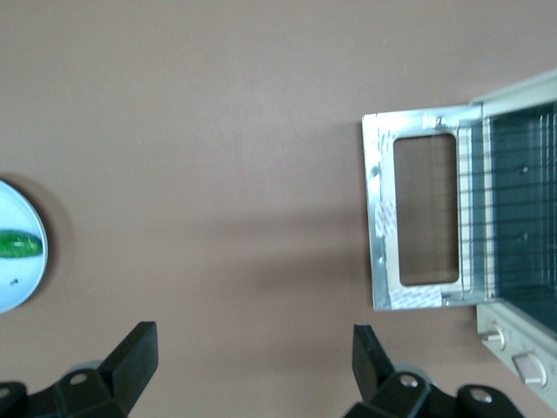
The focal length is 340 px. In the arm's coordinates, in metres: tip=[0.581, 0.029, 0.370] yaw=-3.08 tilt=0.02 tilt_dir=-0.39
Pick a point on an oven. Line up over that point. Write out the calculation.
Oven: pixel (461, 182)
Where the gripper would land: (282, 215)
Error right in the image ≈ 0.257 m
Error up in the image ≈ 0.048 m
Image right, in the arm's axes = (cos(yaw), sin(yaw)) = (cos(-3.08), sin(-3.08)) = (-0.998, -0.062)
Image up, in the arm's axes = (-sin(yaw), cos(yaw)) = (0.062, -0.998)
Move = error right × image right + error up × image up = 0.257 × (-0.998, -0.062) + 0.048 × (0.062, -0.998) = (-0.254, -0.064) m
Goal = tip + move = (0.581, 0.029) + (-0.254, -0.064) = (0.327, -0.035) m
Distance to move = √((-0.254)² + (-0.064)²) = 0.262 m
Lined up to begin with (within 0.02 m)? 0.262 ≥ 0.02, so no
